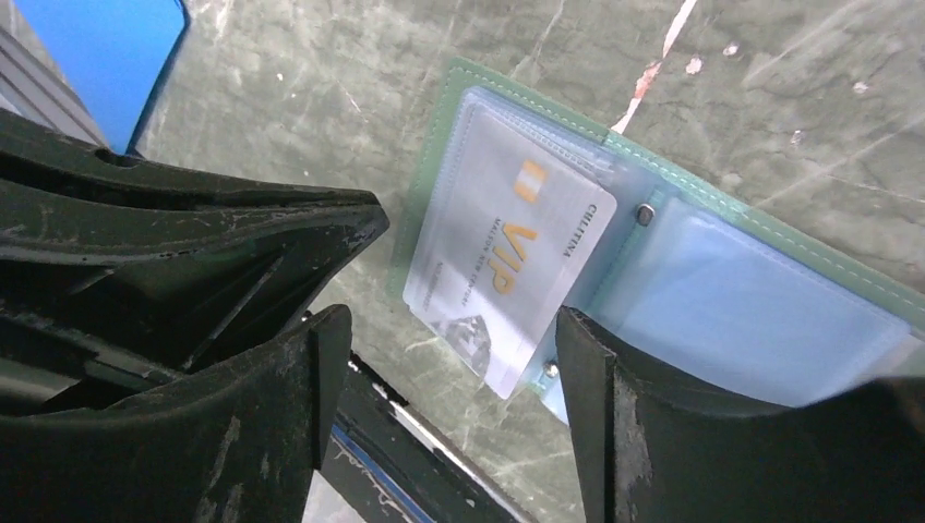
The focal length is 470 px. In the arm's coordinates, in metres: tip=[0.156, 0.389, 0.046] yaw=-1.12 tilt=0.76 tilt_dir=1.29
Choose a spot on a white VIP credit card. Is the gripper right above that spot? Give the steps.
White VIP credit card: at (518, 215)
Going straight down, the gripper lands at: (494, 290)
Offset right in the image: about 0.008 m
Offset up in the image: about 0.028 m
Image right, in the arm's axes = (cos(yaw), sin(yaw)) = (cos(-1.12), sin(-1.12)) = (0.436, -0.900)
Image up, in the arm's axes = (-sin(yaw), cos(yaw)) = (0.900, 0.436)
Move = offset right * image right + offset up * image up = 0.008 * (0.436, -0.900) + 0.028 * (0.900, 0.436) = (0.029, 0.005) m
New position = tip + move = (0.156, 0.389) + (0.029, 0.005) = (0.185, 0.394) m
Length of the move = sqrt(0.029^2 + 0.005^2) = 0.029 m
Lined up (within 0.02 m)? 0.029 >= 0.02, so no
